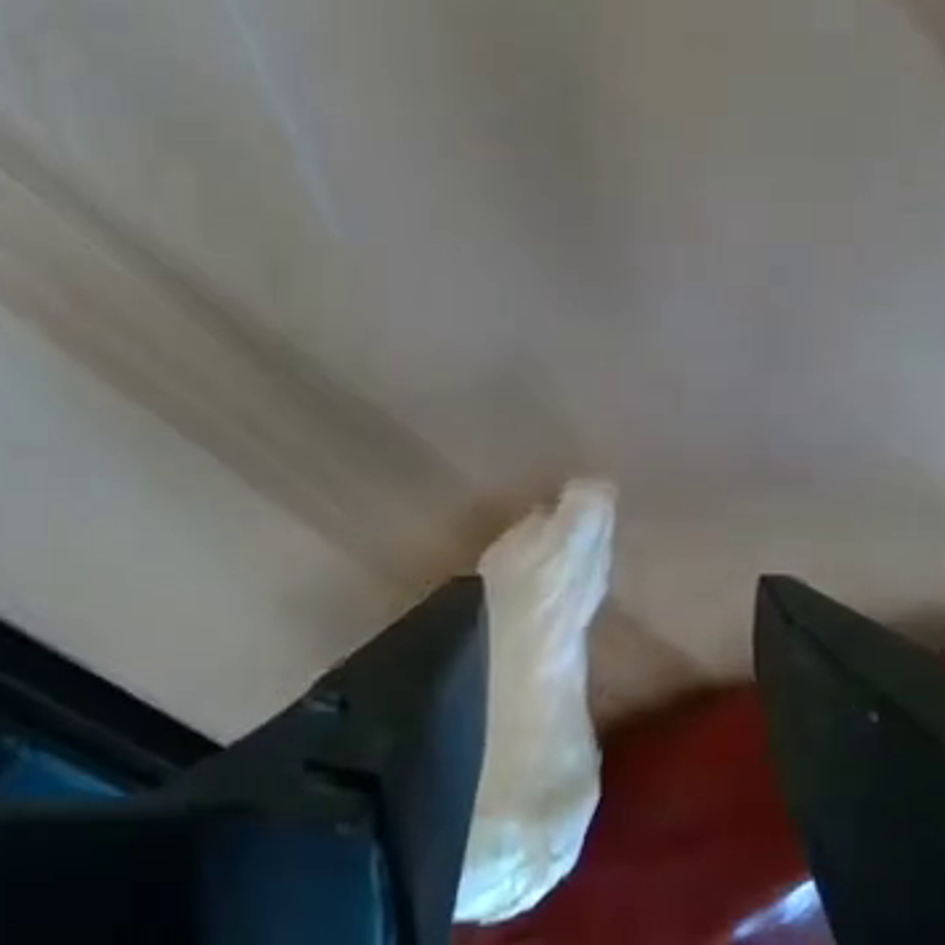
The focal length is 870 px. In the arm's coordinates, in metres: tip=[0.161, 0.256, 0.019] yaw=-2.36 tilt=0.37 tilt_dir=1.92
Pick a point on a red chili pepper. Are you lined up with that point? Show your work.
Red chili pepper: at (696, 789)
Spot straight below the gripper: (653, 509)
Gap right in the image ≈ 0.011 m
Gap up in the image ≈ -0.041 m
Image right, in the arm's axes = (cos(yaw), sin(yaw)) = (cos(-2.36), sin(-2.36)) = (-0.710, -0.704)
Image up, in the arm's axes = (-sin(yaw), cos(yaw)) = (0.704, -0.710)
Move = gap right × image right + gap up × image up = 0.011 × (-0.710, -0.704) + (-0.041) × (0.704, -0.710) = (-0.037, 0.021) m
New position = tip + move = (0.161, 0.256) + (-0.037, 0.021) = (0.124, 0.277) m
Length of the move = √((-0.037)² + 0.021²) = 0.043 m
Lined up (within 0.02 m)? 0.043 ≥ 0.02, so no
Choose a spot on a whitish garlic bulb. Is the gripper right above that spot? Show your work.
Whitish garlic bulb: at (537, 686)
Spot straight below the gripper: (653, 509)
Gap right in the image ≈ -0.013 m
Gap up in the image ≈ -0.014 m
Image right, in the arm's axes = (cos(yaw), sin(yaw)) = (cos(-2.36), sin(-2.36)) = (-0.710, -0.704)
Image up, in the arm's axes = (-sin(yaw), cos(yaw)) = (0.704, -0.710)
Move = gap right × image right + gap up × image up = -0.013 × (-0.710, -0.704) + (-0.014) × (0.704, -0.710) = (-0.001, 0.019) m
New position = tip + move = (0.161, 0.256) + (-0.001, 0.019) = (0.160, 0.275) m
Length of the move = √((-0.001)² + 0.019²) = 0.019 m
Lined up (within 0.02 m)? 0.019 < 0.02, so yes
